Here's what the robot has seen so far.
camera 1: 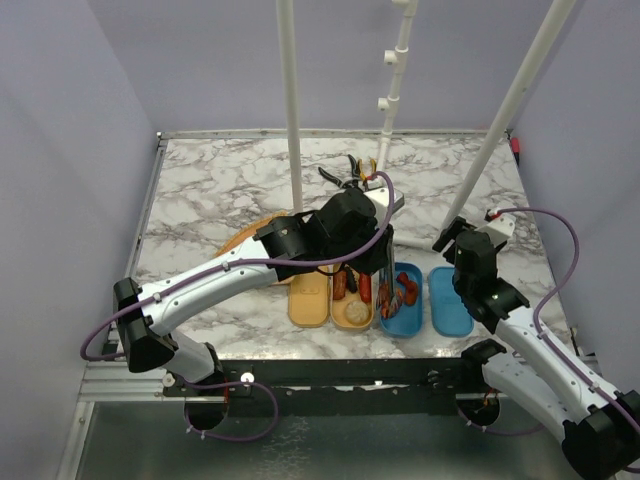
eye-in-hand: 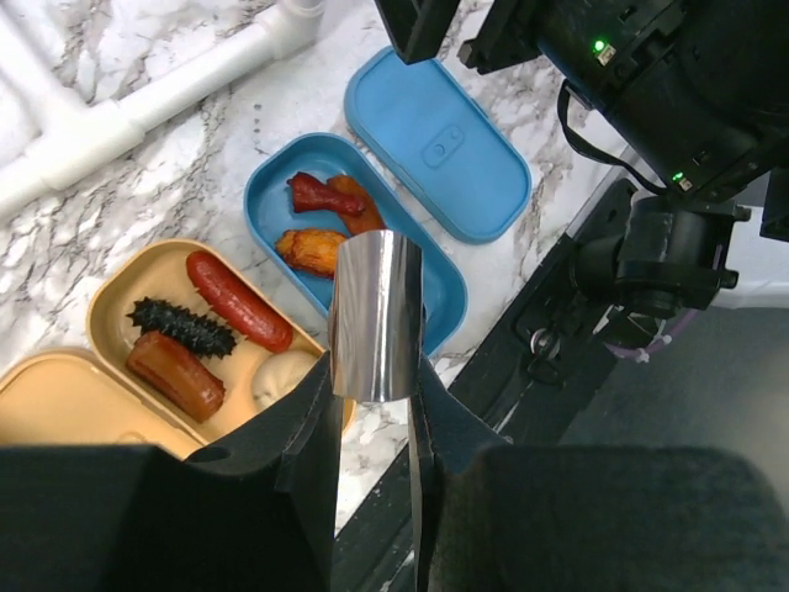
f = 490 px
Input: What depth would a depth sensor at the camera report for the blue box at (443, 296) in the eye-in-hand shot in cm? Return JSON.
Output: {"result_cm": 41.5}
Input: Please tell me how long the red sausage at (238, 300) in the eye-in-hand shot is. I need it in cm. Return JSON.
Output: {"result_cm": 9.3}
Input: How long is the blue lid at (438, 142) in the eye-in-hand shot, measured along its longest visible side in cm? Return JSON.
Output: {"result_cm": 18.4}
